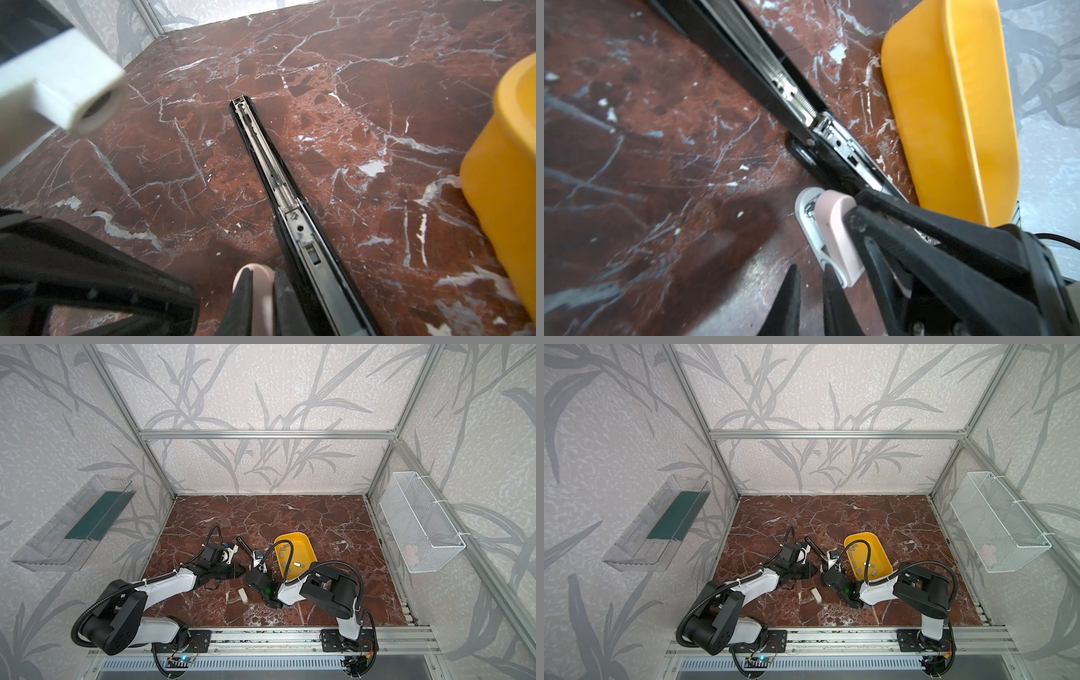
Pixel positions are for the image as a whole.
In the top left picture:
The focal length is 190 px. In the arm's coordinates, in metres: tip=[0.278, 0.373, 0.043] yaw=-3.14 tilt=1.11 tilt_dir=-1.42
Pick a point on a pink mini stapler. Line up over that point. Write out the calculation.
Pink mini stapler: at (262, 285)
Where the gripper would land: (260, 278)
Offset right in the image ≈ 0.001 m
Offset up in the image ≈ -0.003 m
Image right, in the arm's axes = (cos(yaw), sin(yaw)) = (cos(-3.14), sin(-3.14)) = (-1.000, -0.002)
Image up, in the arm's axes = (-sin(yaw), cos(yaw)) = (0.002, -1.000)
Move = offset right * image right + offset up * image up = 0.001 * (-1.000, -0.002) + (-0.003) * (0.002, -1.000) = (-0.001, 0.003) m
Target = tip + move = (0.278, 0.373) + (-0.001, 0.003) = (0.277, 0.376) m
Distance to move = sqrt((-0.001)^2 + 0.003^2) = 0.003 m
Lined up to begin with (within 0.02 m)? 0.003 < 0.02, so yes
